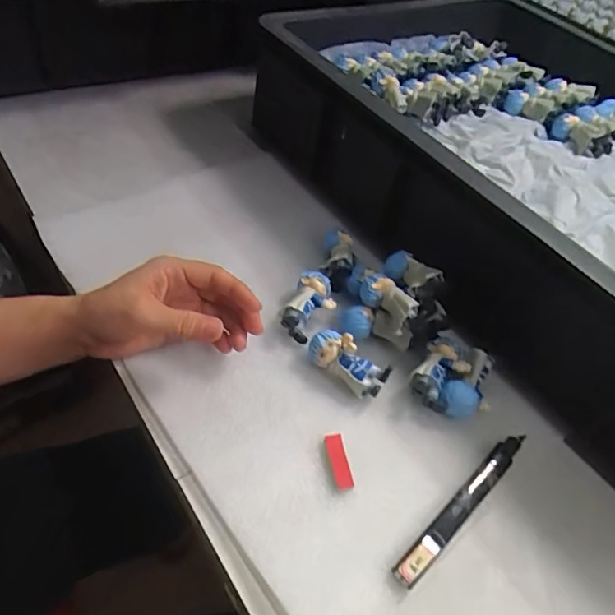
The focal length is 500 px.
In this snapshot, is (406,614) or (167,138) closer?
(406,614)

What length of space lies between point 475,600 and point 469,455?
0.294 feet

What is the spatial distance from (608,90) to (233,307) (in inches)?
21.84

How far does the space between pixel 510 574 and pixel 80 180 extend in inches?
19.00

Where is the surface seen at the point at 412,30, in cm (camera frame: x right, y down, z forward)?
(12.9, -34.1, 62.3)

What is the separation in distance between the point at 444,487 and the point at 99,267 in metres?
0.309

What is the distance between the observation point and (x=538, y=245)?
0.332 m

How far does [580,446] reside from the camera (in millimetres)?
376

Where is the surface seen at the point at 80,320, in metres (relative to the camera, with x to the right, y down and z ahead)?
(-0.148, 0.008, 0.328)

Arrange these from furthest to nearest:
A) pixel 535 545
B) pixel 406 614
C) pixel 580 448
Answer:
1. pixel 580 448
2. pixel 535 545
3. pixel 406 614

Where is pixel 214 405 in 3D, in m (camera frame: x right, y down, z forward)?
(-0.065, 0.069, 0.354)

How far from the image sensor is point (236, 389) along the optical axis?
367mm

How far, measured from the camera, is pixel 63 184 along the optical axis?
478 mm

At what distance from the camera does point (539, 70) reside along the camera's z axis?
2.051ft

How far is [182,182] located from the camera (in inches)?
19.96

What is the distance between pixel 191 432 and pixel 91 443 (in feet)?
1.128

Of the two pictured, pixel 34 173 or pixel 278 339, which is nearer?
pixel 278 339

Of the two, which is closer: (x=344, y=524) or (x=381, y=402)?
(x=344, y=524)

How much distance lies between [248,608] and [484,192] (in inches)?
11.95

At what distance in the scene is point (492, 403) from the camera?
1.248 ft

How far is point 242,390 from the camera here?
0.367 meters

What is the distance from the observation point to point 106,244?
429 mm

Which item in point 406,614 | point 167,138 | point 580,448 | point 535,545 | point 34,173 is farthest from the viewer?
point 167,138
